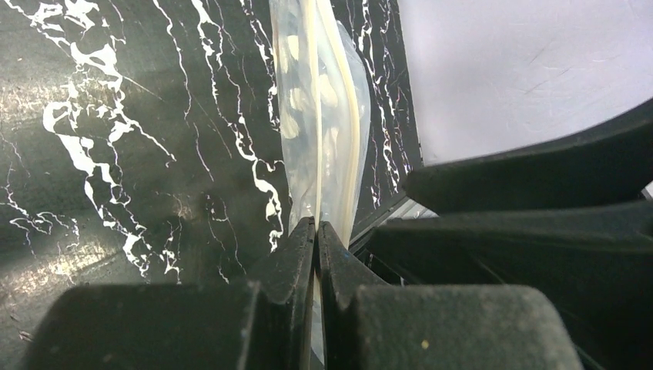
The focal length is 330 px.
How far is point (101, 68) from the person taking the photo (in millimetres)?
237

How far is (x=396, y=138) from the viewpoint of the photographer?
1.865 feet

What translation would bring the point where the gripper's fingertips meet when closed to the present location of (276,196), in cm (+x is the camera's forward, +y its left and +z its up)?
(21.5, 4.5, 0.8)

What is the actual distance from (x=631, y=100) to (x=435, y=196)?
0.517 metres

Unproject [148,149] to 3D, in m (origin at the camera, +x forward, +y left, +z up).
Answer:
(0.262, 0.137, 0.030)

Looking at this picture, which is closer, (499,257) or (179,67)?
(499,257)

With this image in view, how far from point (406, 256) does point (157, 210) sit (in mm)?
222

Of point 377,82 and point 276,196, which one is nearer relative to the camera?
point 276,196

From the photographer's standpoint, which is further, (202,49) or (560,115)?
(560,115)

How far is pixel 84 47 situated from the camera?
0.229 m

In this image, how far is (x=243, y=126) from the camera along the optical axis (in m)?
0.332

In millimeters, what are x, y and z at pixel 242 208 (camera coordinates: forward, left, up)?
(330, 78, -20)

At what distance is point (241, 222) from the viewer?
1.084 feet

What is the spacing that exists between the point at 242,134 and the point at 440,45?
0.452m

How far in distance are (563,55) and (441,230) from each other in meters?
0.559

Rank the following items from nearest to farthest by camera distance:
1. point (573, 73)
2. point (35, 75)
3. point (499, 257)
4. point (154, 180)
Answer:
point (499, 257) < point (35, 75) < point (154, 180) < point (573, 73)

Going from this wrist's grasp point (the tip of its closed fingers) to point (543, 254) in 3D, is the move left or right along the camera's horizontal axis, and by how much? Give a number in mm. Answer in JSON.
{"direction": "right", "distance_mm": 64}

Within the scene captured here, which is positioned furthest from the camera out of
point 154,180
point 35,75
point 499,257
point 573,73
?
point 573,73

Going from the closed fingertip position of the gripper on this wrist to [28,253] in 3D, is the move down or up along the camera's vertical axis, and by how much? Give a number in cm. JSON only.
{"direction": "down", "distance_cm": 2.4}

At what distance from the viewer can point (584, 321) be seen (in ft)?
0.305

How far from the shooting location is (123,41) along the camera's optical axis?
24.8 centimetres

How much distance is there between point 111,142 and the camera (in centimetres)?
24.3

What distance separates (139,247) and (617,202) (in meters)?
0.291

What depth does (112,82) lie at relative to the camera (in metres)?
0.243

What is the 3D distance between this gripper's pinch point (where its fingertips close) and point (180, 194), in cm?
17.8

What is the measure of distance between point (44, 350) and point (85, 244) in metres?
0.246

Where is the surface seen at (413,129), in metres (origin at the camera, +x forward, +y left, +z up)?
(0.617, -0.172, 0.110)
